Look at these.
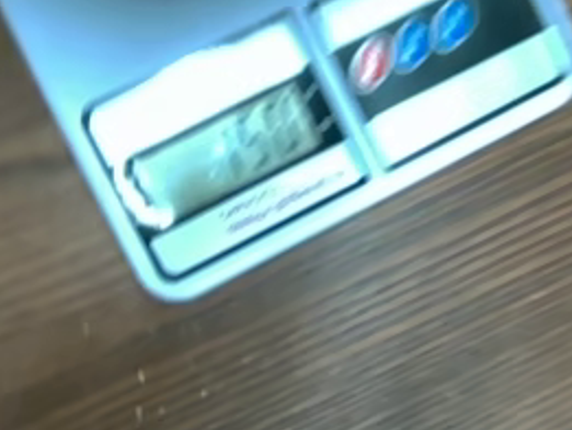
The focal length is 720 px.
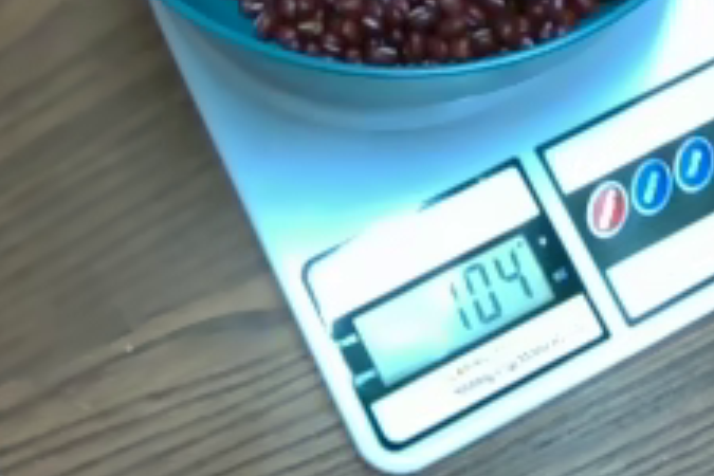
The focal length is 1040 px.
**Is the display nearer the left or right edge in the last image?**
right

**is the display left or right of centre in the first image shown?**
left

